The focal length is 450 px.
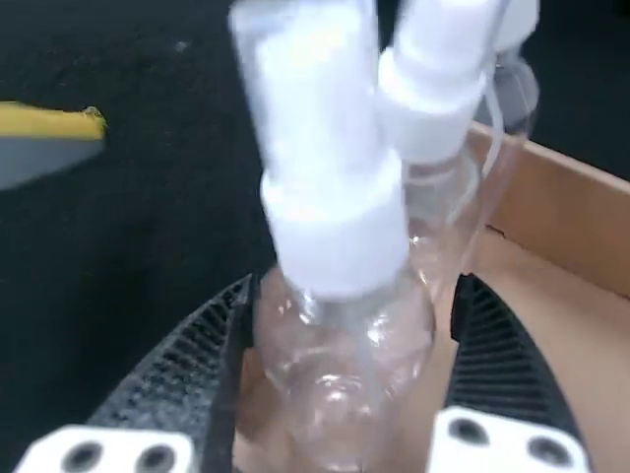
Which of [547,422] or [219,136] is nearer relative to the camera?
[547,422]

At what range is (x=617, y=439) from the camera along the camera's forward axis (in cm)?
16.3

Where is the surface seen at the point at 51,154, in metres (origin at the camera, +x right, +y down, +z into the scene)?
(-0.086, -0.026, 0.150)

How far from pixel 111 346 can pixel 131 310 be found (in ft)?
0.06

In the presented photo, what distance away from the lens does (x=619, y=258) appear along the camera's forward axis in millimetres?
177

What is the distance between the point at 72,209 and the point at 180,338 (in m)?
0.16

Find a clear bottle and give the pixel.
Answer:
[336,346]

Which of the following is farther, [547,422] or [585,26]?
[585,26]

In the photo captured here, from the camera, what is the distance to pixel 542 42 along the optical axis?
29.5cm

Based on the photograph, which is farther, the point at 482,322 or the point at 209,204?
the point at 209,204

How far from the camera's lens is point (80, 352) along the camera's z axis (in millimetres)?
190

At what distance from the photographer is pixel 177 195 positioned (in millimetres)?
232

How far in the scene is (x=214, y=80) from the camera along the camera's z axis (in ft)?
0.92

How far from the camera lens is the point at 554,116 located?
0.26 meters

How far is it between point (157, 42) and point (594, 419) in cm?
32.3

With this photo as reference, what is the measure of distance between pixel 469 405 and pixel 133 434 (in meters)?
0.06

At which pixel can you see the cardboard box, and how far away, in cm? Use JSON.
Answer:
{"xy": [551, 208], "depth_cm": 18.1}

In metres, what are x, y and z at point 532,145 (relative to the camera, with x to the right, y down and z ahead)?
(0.085, -0.034, 0.172)

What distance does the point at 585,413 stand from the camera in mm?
168
